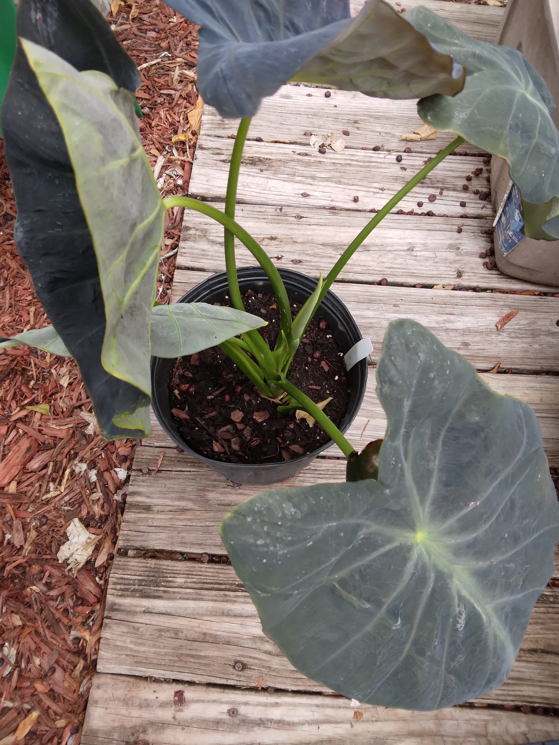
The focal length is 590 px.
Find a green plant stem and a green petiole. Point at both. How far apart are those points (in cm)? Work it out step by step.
Green plant stem: at (230, 246), depth ≈ 53.7 cm
Green petiole: at (385, 213), depth ≈ 57.6 cm
Gap in the image plane ≈ 15.3 cm
Depth gap = 57.6 - 53.7 = 3.9 cm
Straight-line distance = √(gap in the image plane² + depth gap²) = √(15.3² + 3.9²) = 15.8 cm
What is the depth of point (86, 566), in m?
0.82
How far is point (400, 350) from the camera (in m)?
0.45
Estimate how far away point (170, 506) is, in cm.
81.5
